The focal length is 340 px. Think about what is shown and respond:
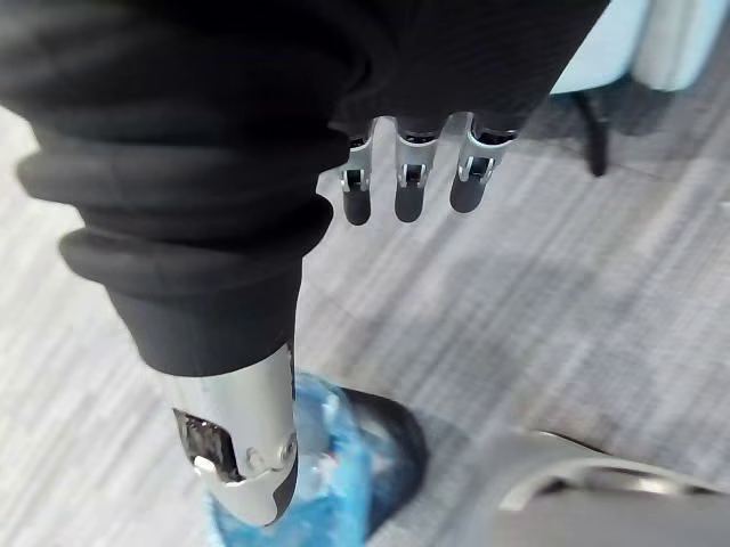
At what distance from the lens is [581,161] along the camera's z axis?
57.9 centimetres

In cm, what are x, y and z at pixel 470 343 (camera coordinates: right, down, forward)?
(19.6, 9.9, 58.8)

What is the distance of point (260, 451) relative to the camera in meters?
0.073

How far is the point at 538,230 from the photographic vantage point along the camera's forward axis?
1.934 feet

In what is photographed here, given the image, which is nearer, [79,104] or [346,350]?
[79,104]

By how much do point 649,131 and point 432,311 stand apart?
0.450m

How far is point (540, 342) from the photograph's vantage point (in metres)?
0.541

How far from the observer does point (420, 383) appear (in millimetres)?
602

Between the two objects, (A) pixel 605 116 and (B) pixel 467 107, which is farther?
(A) pixel 605 116

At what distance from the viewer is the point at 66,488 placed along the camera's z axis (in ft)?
2.814

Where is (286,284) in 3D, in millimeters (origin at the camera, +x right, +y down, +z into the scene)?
(-12, 0, 62)

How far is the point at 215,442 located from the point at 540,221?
2.100ft

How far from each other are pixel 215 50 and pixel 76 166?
0.023 m

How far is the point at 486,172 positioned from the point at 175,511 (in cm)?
90.6

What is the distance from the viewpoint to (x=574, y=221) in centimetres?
56.9

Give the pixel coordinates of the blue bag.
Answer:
(332, 462)

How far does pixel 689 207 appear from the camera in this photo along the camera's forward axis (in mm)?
497
